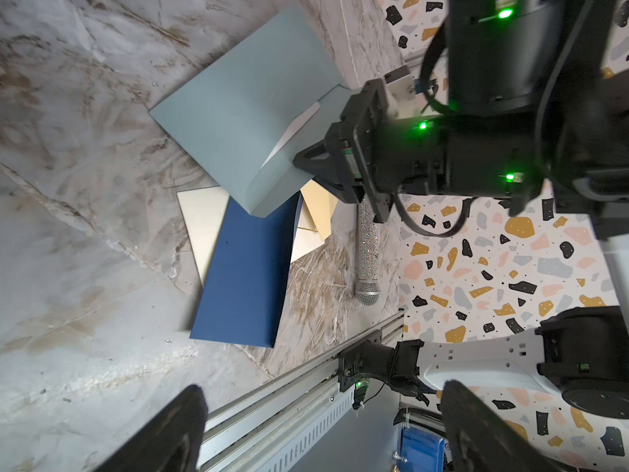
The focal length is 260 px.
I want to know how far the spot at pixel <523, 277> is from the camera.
66.3 cm

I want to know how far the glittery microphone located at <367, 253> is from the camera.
51.3 cm

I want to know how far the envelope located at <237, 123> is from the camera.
26.1 cm

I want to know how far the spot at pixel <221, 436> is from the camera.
27.9 cm

